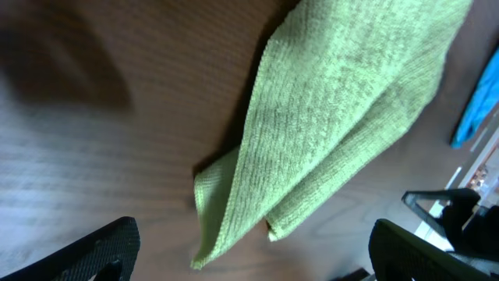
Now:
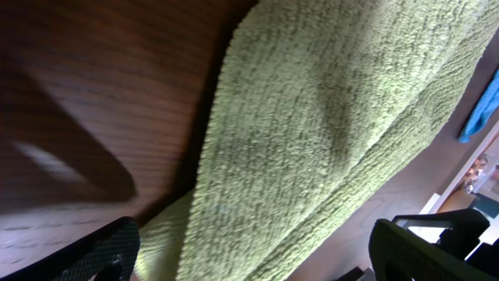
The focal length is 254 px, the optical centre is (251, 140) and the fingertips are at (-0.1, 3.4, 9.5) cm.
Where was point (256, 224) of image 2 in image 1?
[280, 165]
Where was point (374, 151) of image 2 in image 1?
[363, 130]
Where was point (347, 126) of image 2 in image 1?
[339, 104]
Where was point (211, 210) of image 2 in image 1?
[252, 154]
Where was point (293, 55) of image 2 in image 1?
[303, 55]
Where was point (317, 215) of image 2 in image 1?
[322, 176]
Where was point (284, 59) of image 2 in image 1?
[297, 58]
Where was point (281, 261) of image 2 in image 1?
[295, 209]
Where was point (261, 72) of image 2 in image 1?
[284, 66]
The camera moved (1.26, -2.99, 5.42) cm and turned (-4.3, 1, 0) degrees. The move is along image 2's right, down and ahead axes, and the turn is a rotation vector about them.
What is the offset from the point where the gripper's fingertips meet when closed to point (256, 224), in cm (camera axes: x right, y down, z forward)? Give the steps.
Same point in image 1: (280, 165)
Lens distortion: small
With the camera's turn undone = (280, 165) rotated by (4.3, -1, 0) degrees = (275, 146)
Disparity in y = 146 - 224 = -78 px
Pixels from centre = 146 - 140 = 6 px
Depth = (focal length · move down - pixels from centre · move ahead) / disparity = (254 · (-2.99) - 6 · 5.42) / (-78) = (-759.46 - 32.52) / (-78) = -791.98 / (-78) = 10.2 cm
Right of the camera = (x - centre x) · depth / focal length = (256 - 251) · 10.2 / 254 = 0.2 cm
Down from the camera = (y - centre y) · depth / focal length = (224 - 140) · 10.2 / 254 = 3.4 cm
Offset = (right, down, depth) - fingertips = (0.2, 3.4, 10.2) - (-0.1, 3.4, 9.5) = (0.3, 0.0, 0.7) cm
Between the fingers? maybe
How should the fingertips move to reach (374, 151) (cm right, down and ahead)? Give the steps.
Same point in image 1: (363, 130)
Lens distortion: small
With the camera's turn undone = (363, 130) rotated by (4.3, -1, 0) degrees = (358, 111)
Disparity in y = 111 - 151 = -40 px
Pixels from centre = 111 - 140 = -29 px
Depth = (focal length · move down - pixels from centre · move ahead) / disparity = (254 · (-2.99) - (-29) · 5.42) / (-40) = (-759.46 - (-157.18)) / (-40) = -602.28 / (-40) = 15.1 cm
Right of the camera = (x - centre x) · depth / focal length = (374 - 251) · 15.1 / 254 = 7.3 cm
Down from the camera = (y - centre y) · depth / focal length = (151 - 140) · 15.1 / 254 = 0.7 cm
Offset = (right, down, depth) - fingertips = (7.3, 0.7, 15.1) - (-0.1, 3.4, 9.5) = (7.4, -2.7, 5.6) cm
Between the fingers? no
